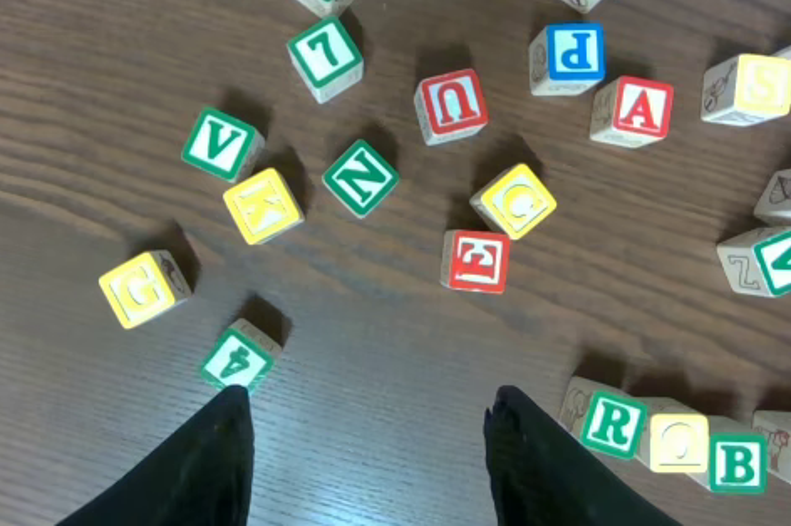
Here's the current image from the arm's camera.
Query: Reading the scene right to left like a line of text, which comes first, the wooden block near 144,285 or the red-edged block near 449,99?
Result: the red-edged block
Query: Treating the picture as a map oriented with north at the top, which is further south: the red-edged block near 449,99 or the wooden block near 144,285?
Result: the wooden block
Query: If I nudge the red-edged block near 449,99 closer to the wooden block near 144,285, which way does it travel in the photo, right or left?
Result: left
